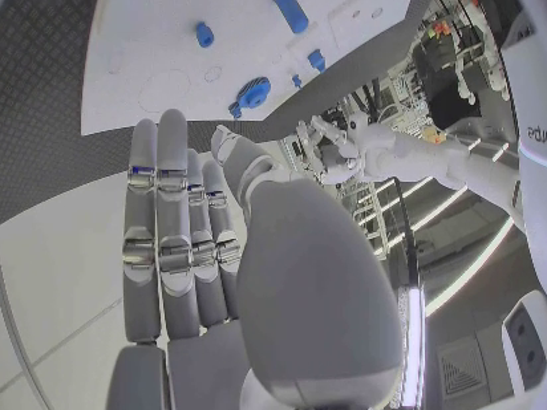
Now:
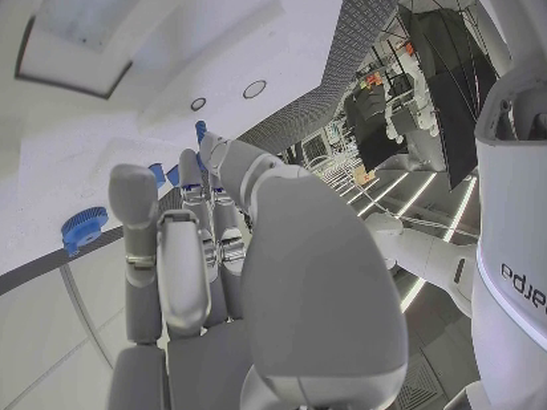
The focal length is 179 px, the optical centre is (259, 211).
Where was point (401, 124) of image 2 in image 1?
[473, 81]
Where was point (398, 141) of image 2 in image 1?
[471, 101]
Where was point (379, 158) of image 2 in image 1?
[450, 119]
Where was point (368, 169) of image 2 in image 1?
[439, 130]
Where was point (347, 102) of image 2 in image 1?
[415, 53]
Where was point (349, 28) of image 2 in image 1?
out of view
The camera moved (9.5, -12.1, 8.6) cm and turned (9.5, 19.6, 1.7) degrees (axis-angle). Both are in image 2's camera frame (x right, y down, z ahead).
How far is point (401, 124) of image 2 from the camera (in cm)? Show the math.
In image 1: (473, 81)
Lens distortion: too large to triangulate
Estimated depth ≈ 153.9 cm
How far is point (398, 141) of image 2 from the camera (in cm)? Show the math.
In image 1: (471, 101)
Lens distortion: too large to triangulate
Estimated depth ≈ 188.6 cm
